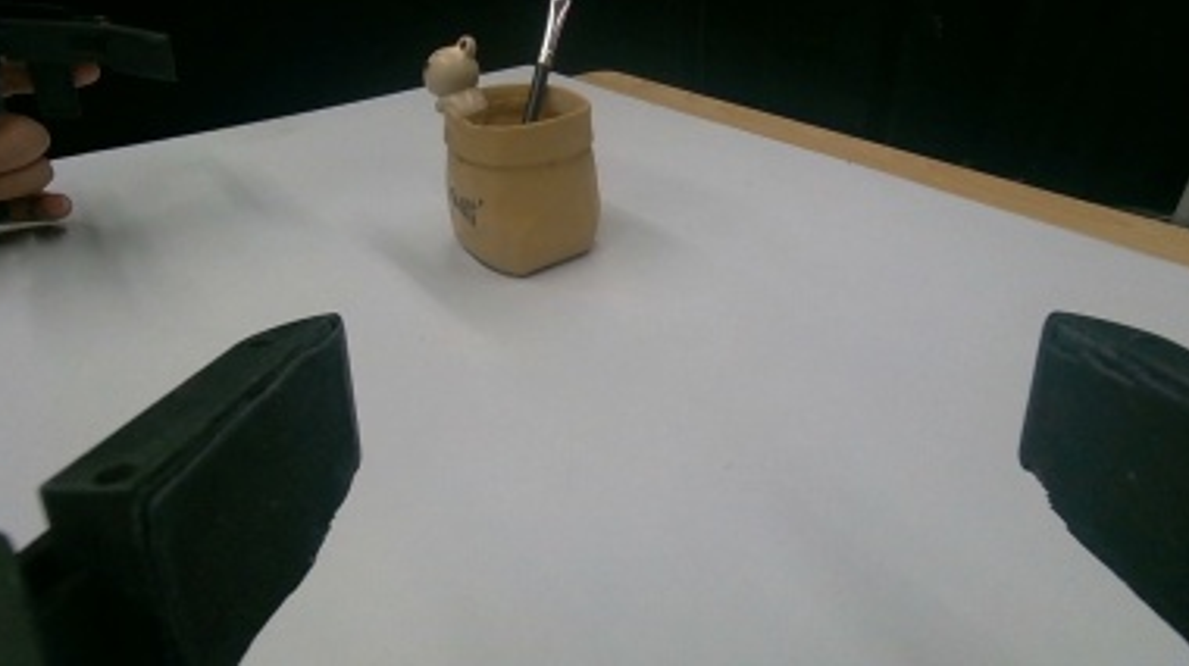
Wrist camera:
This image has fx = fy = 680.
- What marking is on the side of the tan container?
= It has small dark lettering on its side.
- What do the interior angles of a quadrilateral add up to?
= They add up to 360 degrees.
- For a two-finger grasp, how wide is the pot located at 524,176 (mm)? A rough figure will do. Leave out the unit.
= 72
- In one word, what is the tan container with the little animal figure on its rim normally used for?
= Storage
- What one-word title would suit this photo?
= Tabletop
